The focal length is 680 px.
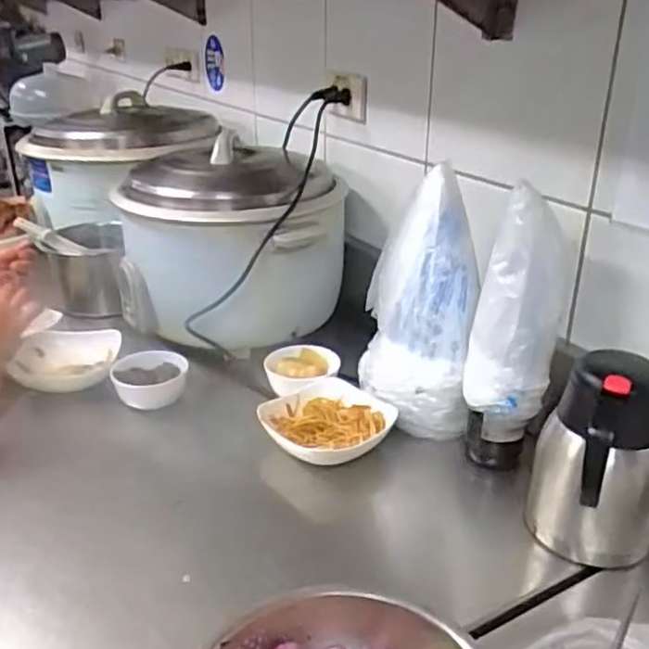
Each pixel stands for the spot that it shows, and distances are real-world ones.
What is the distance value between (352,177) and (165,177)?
0.376 metres

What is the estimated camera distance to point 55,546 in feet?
2.341

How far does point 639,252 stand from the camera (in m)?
0.762

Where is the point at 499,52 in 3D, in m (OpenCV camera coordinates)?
(0.240, -0.373, 0.934)

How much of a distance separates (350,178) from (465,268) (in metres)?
0.467

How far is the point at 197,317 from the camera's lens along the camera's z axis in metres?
1.040

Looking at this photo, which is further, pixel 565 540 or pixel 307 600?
pixel 565 540

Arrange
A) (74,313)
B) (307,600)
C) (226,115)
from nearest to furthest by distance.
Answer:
(307,600) < (74,313) < (226,115)

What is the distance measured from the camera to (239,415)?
3.511ft

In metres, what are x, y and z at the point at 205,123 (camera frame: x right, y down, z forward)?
(-0.253, -0.426, 1.447)

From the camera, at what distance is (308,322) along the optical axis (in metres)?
1.114

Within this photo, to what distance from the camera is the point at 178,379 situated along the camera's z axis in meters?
0.963

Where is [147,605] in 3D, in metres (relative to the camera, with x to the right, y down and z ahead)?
(-0.169, 0.269, 0.652)

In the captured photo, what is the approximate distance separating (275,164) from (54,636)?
744 mm

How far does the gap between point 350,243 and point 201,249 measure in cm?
32.8

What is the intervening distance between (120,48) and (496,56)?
6.196ft

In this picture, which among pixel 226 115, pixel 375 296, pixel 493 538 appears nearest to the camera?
pixel 493 538

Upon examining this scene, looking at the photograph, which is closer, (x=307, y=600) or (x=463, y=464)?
(x=307, y=600)

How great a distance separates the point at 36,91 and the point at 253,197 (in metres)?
1.195

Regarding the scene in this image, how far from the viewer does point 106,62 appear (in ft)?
8.490

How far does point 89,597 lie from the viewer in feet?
2.161

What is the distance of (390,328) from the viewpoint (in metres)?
0.907
